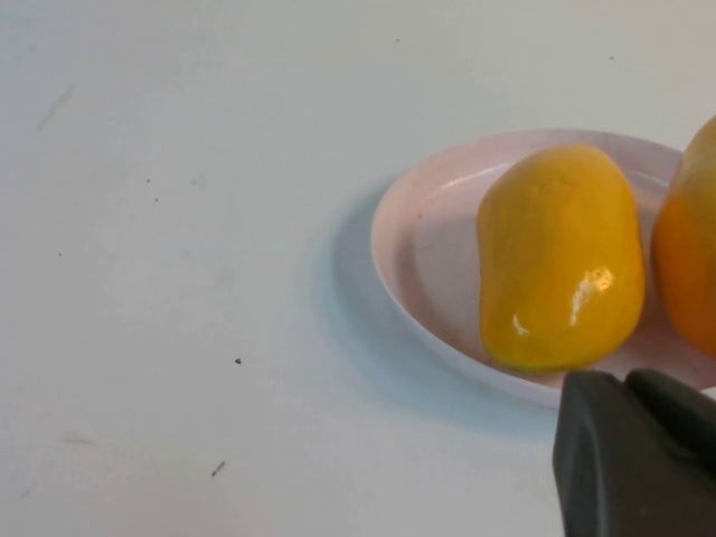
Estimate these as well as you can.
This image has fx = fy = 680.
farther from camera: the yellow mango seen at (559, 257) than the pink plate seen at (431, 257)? nope
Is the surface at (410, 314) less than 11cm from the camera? nope
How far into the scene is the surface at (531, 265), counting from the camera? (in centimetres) 25.0cm from the camera.
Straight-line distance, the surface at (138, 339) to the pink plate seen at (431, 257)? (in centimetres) Estimated: 14.1cm.
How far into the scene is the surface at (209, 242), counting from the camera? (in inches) About 13.8in.
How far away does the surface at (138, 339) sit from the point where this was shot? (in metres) Looks like 0.301m.
